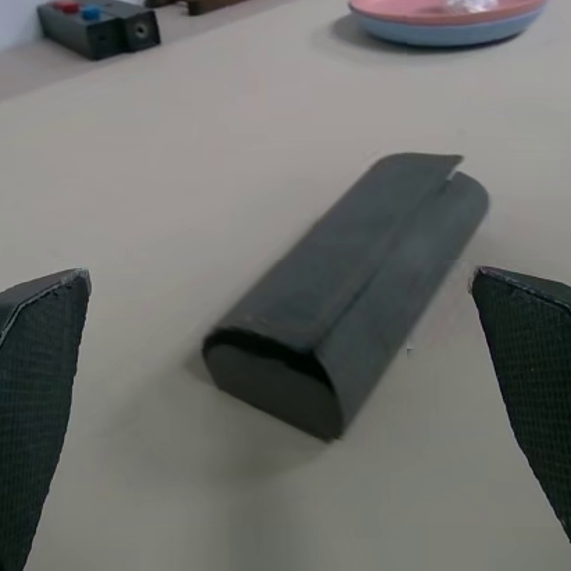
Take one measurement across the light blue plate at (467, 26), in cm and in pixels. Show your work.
True span ~ 14.5 cm
Opposite edges: (366, 30), (529, 25)
Apparent span = sqrt((529 - 366)**2 + (30 - 25)**2) = 163 px
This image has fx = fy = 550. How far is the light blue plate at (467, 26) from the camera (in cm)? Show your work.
Distance from the camera = focal length * true span / apparent span = 550 * 14.5 / 163 = 48.9 cm
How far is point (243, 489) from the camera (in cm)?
17.6
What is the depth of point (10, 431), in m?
0.067
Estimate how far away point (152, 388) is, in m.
0.216
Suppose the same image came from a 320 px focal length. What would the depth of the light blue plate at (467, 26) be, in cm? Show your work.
Distance from the camera = focal length * true span / apparent span = 320 * 14.5 / 163 = 28.5 cm
